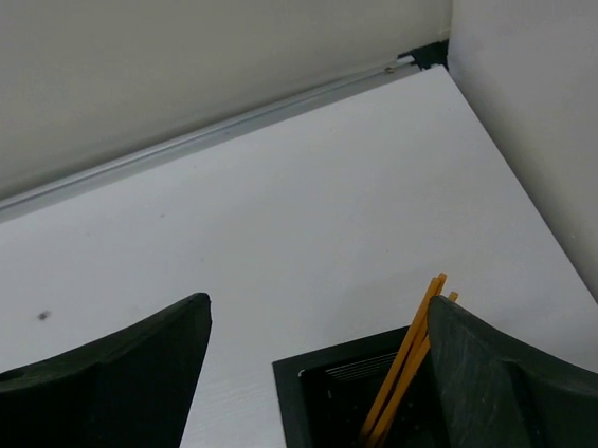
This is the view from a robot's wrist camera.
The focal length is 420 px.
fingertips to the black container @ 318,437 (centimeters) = 13.6
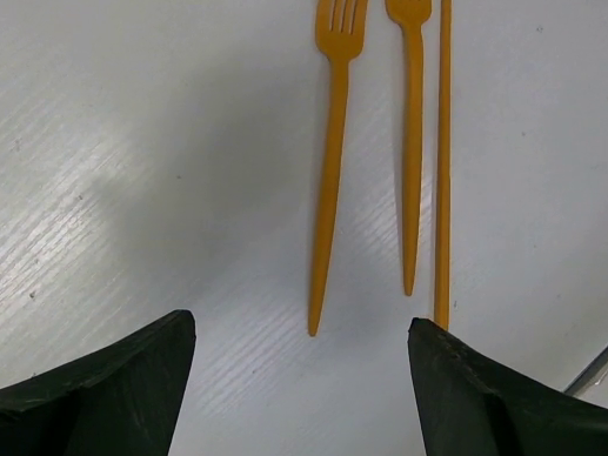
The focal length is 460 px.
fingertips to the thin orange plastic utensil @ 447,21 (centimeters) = 16.7
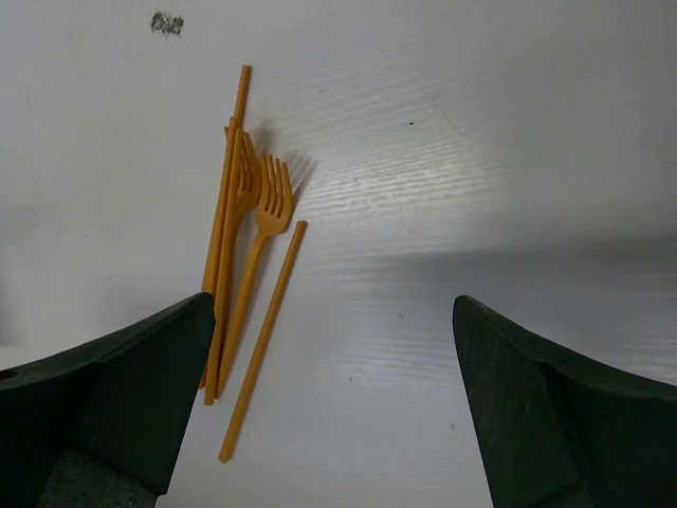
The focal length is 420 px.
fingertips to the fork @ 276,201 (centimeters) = 10.4
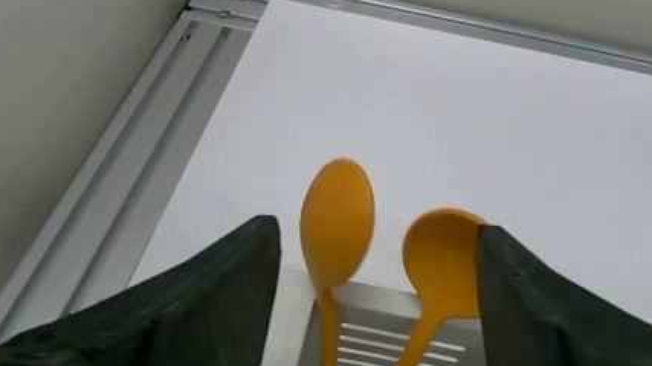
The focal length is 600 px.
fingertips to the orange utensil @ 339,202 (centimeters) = 6.2
